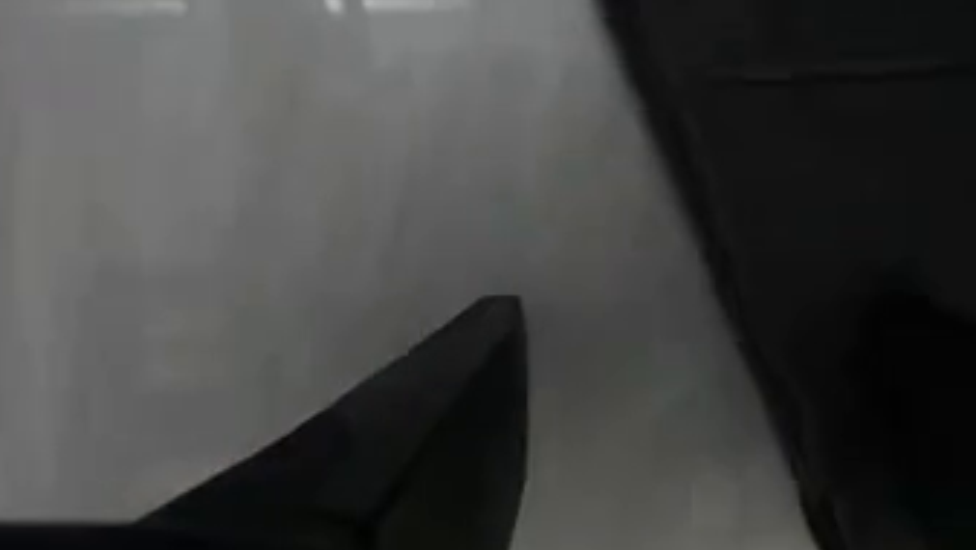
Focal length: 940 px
please estimate depth for the hem at [838, 429]
Measure in centimetres.
10.6 centimeters.
Left or right: which way must the jaws travel to line up with the hem at [838, 429]?
Right.
In the tool frame, what's the up/down move from the current aim to the hem at [838, 429], in centimetres?
Down by 0.8 centimeters.
